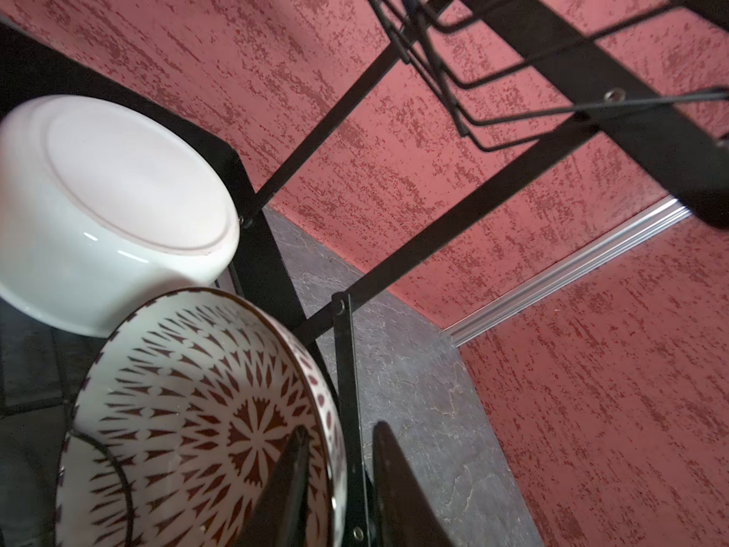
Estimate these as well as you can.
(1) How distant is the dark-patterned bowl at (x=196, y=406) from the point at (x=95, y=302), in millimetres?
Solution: 59
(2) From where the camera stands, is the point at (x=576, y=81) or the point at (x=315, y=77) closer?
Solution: point at (x=576, y=81)
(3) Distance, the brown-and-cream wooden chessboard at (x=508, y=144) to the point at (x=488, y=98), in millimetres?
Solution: Not in view.
